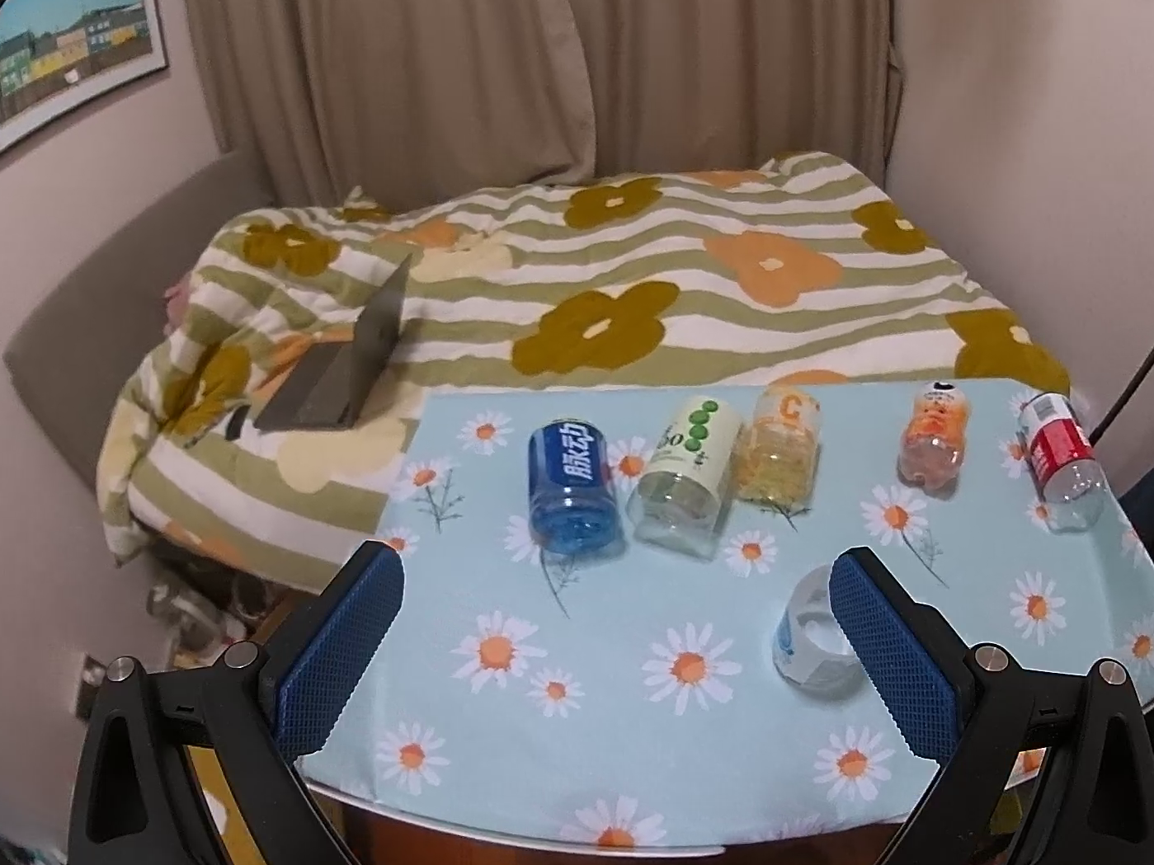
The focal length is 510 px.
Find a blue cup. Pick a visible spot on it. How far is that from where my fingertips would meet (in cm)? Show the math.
Where the fingertips would meet: pixel (618, 534), depth ≈ 13.1 cm
Blue cup: pixel (572, 488), depth ≈ 34.8 cm
Forward = object depth − fingertip depth = 34.8 − 13.1 = 21.7 cm
Right of the fingertips ≈ -3.3 cm
Down from the fingertips ≈ 2.6 cm
Total distance = √(forward² + right² + down²) = √(21.7² + (-3.3)² + 2.6²) = 22.1 cm
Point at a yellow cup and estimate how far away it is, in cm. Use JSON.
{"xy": [780, 453], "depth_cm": 36.3}
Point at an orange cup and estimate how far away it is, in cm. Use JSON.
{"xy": [934, 430], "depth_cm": 35.7}
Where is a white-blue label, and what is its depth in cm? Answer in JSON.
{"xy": [813, 641], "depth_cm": 24.6}
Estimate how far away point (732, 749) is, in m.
0.258
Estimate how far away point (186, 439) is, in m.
0.758
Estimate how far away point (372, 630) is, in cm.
8.8
